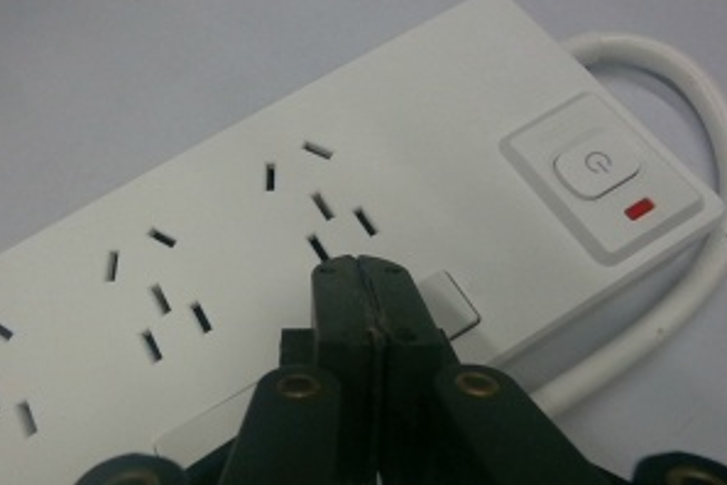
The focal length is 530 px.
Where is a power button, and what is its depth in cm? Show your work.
Position in the image: (598, 165)
Endpoints: (583, 139), (612, 187)
Size in pixels = √((612 - 583)² + (187 - 139)²) = 56 px
Physical size ≈ 1.3 cm
Depth = focal length × physical size / size in pixels = 530 × 1.3 / 56 = 12.3 cm
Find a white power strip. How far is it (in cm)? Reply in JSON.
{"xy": [456, 162], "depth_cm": 12.8}
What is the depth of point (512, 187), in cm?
12.4
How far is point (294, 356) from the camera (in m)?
0.084
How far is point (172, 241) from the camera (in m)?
0.130
